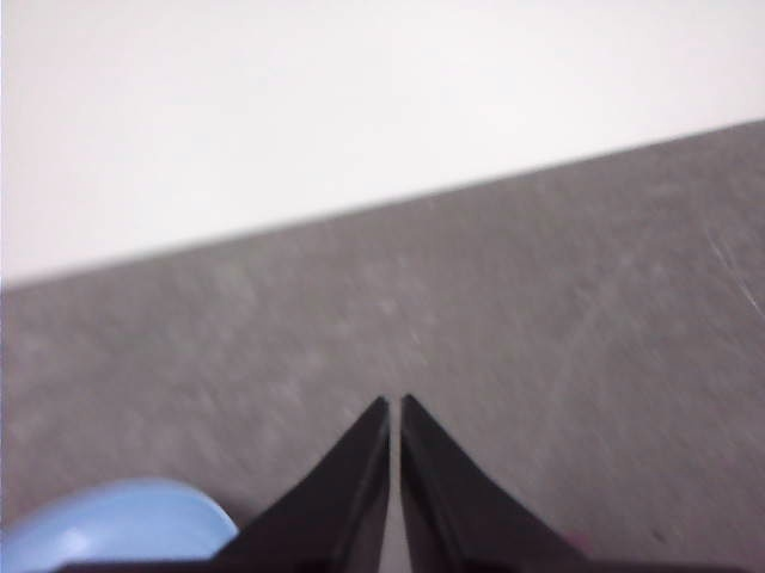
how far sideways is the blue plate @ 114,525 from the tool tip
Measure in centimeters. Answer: left 16.5
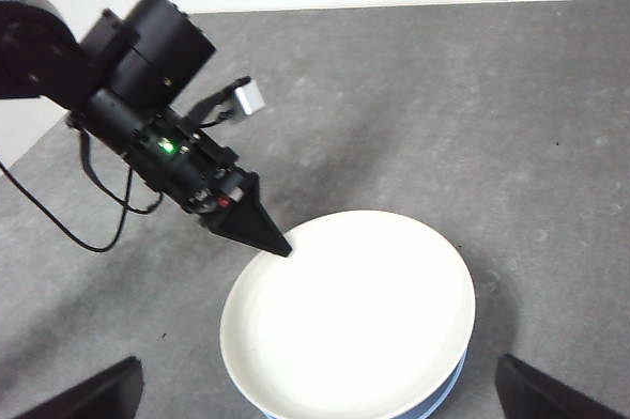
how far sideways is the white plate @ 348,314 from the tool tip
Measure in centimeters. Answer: right 2.5
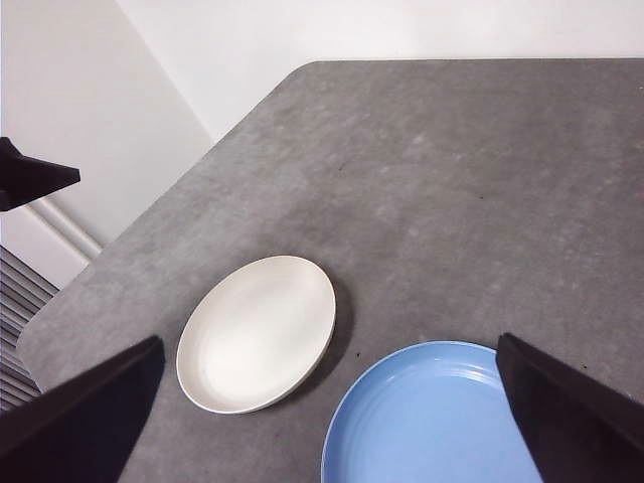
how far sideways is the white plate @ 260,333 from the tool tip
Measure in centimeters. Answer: left 8.2
